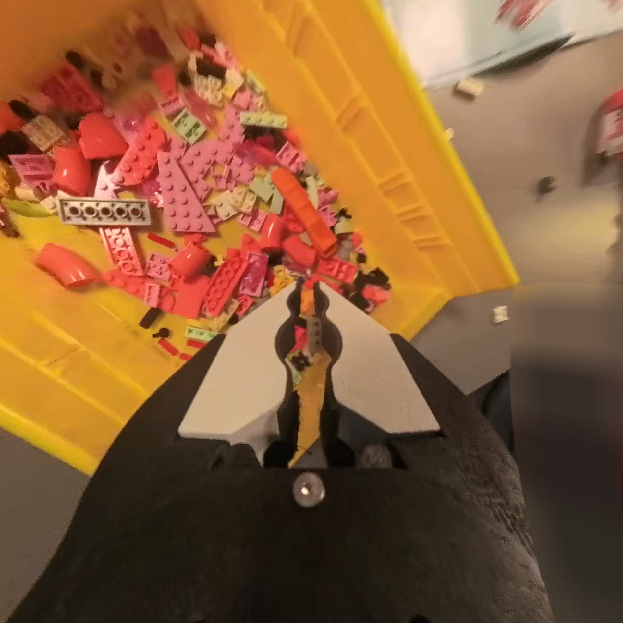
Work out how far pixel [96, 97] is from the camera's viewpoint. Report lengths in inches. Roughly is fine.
around 6 in
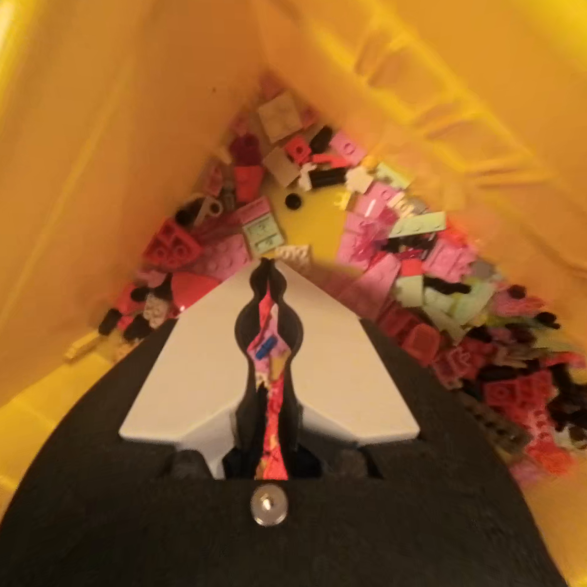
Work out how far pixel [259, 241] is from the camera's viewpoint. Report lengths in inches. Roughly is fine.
around 6 in
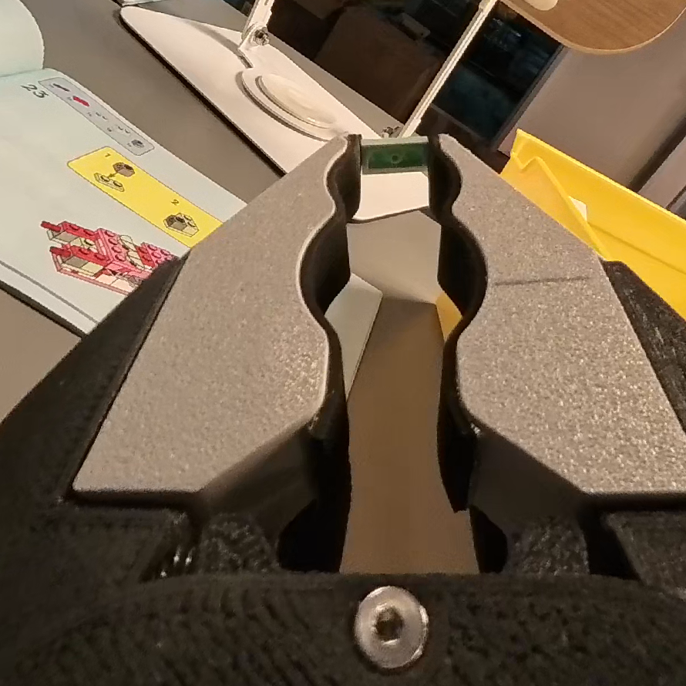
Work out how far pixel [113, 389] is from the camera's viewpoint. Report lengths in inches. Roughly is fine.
around 3 in
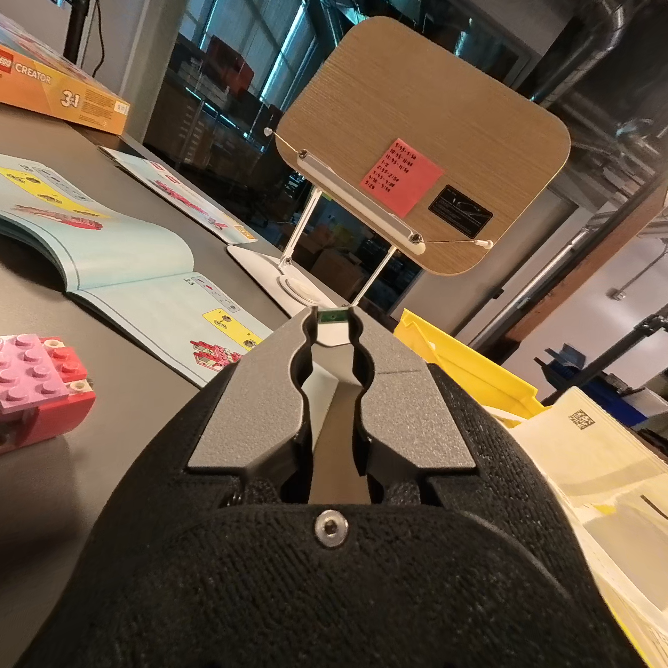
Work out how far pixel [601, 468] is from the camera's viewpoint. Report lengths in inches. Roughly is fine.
around 8 in
